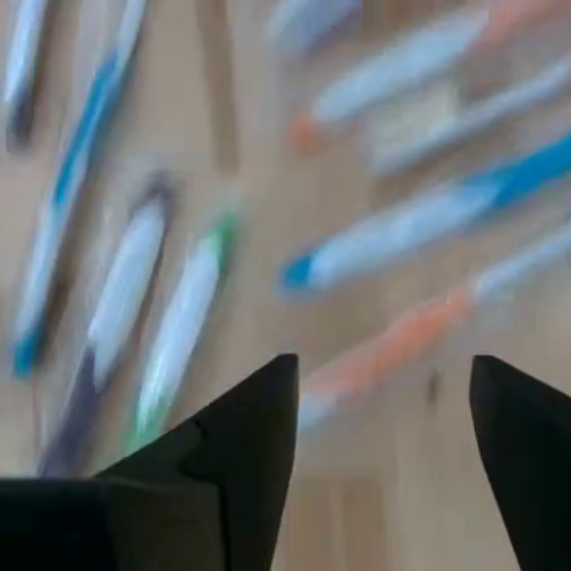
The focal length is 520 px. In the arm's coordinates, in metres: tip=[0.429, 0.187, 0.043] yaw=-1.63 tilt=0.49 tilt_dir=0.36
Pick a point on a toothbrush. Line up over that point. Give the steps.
Toothbrush: pixel (390, 235)
Going straight down, the gripper lands at: (405, 361)
Gap right in the picture ≈ -0.004 m
Gap up in the picture ≈ 0.038 m
Picture right, in the arm's axes = (cos(yaw), sin(yaw)) = (cos(-1.63), sin(-1.63)) = (-0.059, -0.998)
Picture up, in the arm's axes = (-sin(yaw), cos(yaw)) = (0.998, -0.059)
Move = gap right · picture right + gap up · picture up = -0.004 · (-0.059, -0.998) + 0.038 · (0.998, -0.059) = (0.038, 0.002) m
Goal = tip + move = (0.429, 0.187) + (0.038, 0.002) = (0.467, 0.189) m
Length of the move = √(0.038² + 0.002²) = 0.038 m
Lined up before the move (within 0.02 m)? 0.038 ≥ 0.02, so no
